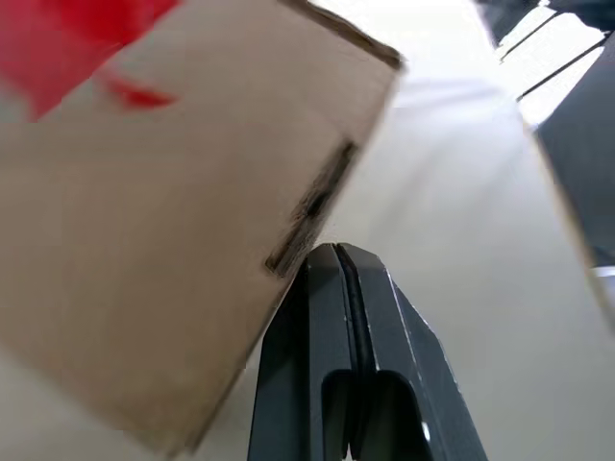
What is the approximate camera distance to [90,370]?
6.6 cm

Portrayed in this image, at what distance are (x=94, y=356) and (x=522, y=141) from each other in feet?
0.748

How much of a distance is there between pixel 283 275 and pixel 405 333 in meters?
0.027

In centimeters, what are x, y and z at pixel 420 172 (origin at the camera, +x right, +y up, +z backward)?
(5.2, 2.8, -17.6)

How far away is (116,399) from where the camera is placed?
6.5 centimetres

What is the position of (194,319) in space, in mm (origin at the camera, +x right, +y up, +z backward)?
(-21, -17, -71)

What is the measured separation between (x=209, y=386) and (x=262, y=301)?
0.059 ft

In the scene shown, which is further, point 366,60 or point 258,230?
point 366,60

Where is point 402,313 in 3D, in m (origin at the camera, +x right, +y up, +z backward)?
(0.017, -0.014, -0.066)

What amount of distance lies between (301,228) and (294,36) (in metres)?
0.067

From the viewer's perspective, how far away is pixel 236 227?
0.266ft

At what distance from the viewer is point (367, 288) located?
6.9cm

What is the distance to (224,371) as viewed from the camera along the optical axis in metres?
0.068

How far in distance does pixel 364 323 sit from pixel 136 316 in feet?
0.138

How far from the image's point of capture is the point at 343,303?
0.066 meters

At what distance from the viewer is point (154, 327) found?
0.230 ft

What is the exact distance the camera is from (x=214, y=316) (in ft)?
0.236

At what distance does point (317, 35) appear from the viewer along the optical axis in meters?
0.116

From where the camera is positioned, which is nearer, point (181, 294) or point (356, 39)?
point (181, 294)
